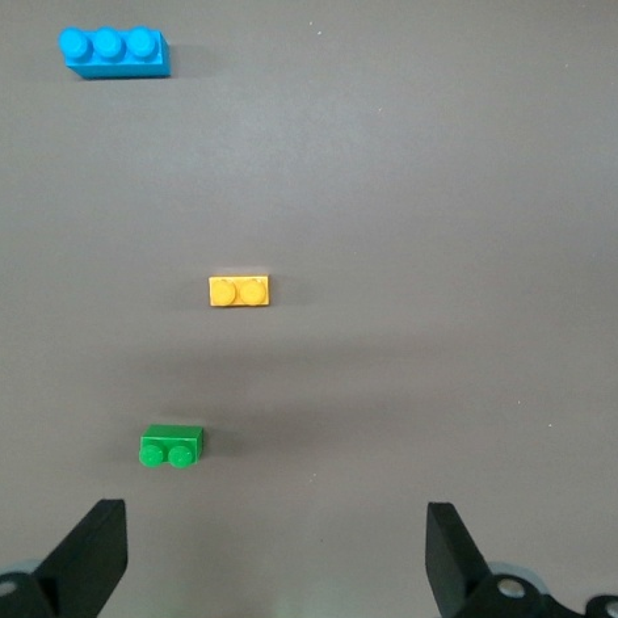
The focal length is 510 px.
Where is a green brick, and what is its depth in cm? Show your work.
Position in the image: (165, 445)
Edge pixels: (141, 445), (201, 447)
Size in the image = √((201 − 141)² + (447 − 445)²) = 60 px
Physical size ≈ 6.6 cm
Depth = focal length × physical size ÷ size in the image = 510 × 6.6 ÷ 60 = 56.1 cm
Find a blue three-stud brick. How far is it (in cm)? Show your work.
Position in the image: (104, 53)
Edge pixels: (62, 52), (168, 52)
Size in the image = 168 − 62 = 106 px
Physical size ≈ 10.0 cm
Depth = focal length × physical size ÷ size in the image = 510 × 10.0 ÷ 106 = 48.1 cm
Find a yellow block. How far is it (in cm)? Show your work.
Position in the image: (230, 289)
Edge pixels: (210, 292), (268, 290)
Size in the image = √((268 − 210)² + (292 − 290)²) = 58 px
Physical size ≈ 6.1 cm
Depth = focal length × physical size ÷ size in the image = 510 × 6.1 ÷ 58 = 53.6 cm
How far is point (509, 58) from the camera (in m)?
0.553
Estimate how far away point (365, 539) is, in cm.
65.1
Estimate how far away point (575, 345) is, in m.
0.618
